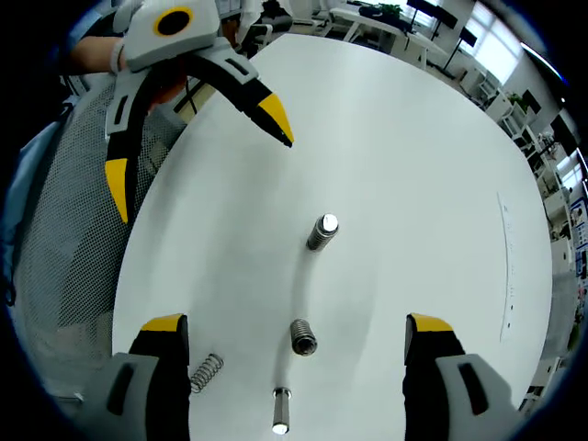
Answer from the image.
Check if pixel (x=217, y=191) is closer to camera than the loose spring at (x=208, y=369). No
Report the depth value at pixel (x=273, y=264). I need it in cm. 17.5
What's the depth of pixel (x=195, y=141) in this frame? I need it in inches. 8.5
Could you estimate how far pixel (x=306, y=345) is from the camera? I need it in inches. 4.0
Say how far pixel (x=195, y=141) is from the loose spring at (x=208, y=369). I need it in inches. 10.5
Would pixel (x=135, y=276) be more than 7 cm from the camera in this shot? Yes
